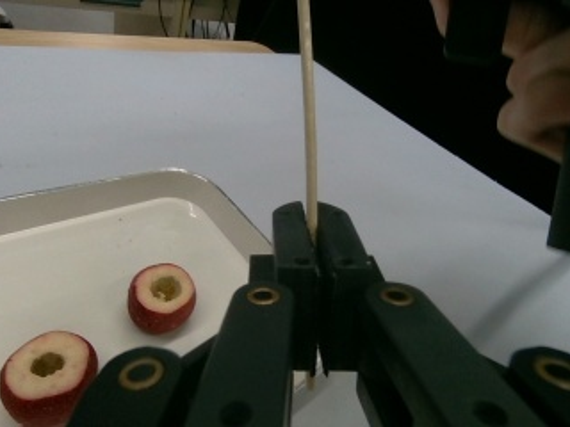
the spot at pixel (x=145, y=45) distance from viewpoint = 0.476 metres
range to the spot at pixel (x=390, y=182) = 0.359 metres
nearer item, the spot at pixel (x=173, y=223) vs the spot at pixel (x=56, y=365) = the spot at pixel (x=56, y=365)
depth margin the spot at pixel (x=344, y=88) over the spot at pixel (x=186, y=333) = 0.347 metres
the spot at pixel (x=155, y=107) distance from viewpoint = 0.329 metres
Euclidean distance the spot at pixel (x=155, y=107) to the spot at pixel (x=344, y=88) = 0.284 metres
